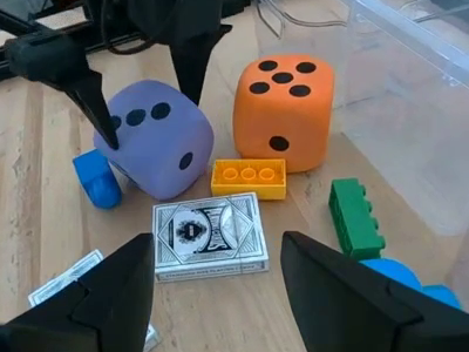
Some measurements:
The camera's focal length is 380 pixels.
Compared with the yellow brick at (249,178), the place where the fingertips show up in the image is lower.
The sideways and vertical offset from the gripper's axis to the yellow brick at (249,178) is 4.9 cm right and 5.8 cm down.
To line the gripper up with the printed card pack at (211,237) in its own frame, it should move 1.4 cm right and 9.2 cm down.
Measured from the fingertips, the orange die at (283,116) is 22.1 cm away.
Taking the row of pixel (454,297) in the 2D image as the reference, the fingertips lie above it.
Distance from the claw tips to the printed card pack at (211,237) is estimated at 19.6 cm.
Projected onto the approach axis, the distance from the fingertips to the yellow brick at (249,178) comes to 21.7 cm.
